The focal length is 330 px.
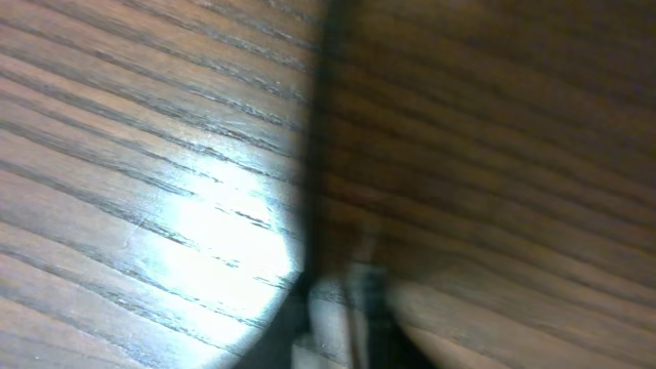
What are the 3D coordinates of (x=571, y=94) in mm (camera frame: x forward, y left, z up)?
(77, -57, 21)

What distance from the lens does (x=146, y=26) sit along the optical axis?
0.078 m

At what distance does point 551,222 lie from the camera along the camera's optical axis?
0.287 ft

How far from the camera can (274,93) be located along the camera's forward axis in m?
0.081

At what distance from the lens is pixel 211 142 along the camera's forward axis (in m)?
0.086

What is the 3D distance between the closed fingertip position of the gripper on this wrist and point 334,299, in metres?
0.006

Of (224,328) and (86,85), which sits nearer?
(86,85)

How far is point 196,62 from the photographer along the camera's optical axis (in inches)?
3.13

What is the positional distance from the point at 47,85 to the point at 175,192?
0.041 meters

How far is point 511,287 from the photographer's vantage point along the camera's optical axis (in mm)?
95

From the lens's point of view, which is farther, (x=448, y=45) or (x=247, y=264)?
(x=247, y=264)

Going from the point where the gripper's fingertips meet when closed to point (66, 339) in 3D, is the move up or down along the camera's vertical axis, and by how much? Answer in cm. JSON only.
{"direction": "down", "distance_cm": 1.9}

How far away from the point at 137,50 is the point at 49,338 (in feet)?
0.339

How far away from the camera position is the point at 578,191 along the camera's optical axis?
0.084 metres

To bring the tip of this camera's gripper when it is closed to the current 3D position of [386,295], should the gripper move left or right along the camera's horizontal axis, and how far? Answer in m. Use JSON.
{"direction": "right", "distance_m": 0.018}

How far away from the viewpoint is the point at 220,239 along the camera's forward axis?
3.74 inches

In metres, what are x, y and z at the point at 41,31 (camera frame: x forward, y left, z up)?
(0.079, 0.068, 0.036)

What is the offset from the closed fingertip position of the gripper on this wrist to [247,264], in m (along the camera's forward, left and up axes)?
(0.003, 0.022, 0.011)

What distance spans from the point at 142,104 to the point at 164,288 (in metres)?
0.056

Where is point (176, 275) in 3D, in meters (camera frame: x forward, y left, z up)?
(0.100, 0.045, -0.028)

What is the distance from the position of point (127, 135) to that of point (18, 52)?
3.1 cm

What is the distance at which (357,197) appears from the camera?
0.088 m

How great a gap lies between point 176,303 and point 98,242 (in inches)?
1.16
